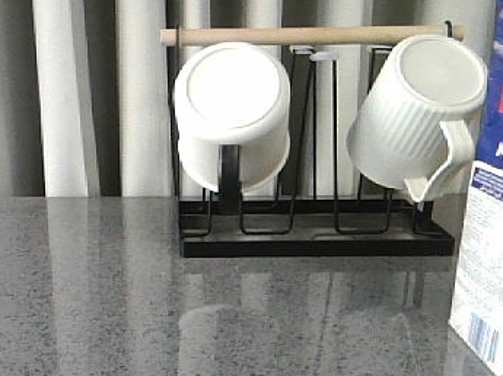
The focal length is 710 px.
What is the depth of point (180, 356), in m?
0.433
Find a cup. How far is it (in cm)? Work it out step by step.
Position in the image: (410, 140)
Opposite edges: (389, 187), (461, 44)
Size in the image = √((461 − 389)² + (187 − 44)²) = 160 px
Physical size ≈ 11.8 cm
Depth = focal length × physical size / size in the image = 710 × 11.8 / 160 = 52.4 cm
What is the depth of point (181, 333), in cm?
46.3
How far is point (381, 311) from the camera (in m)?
0.491
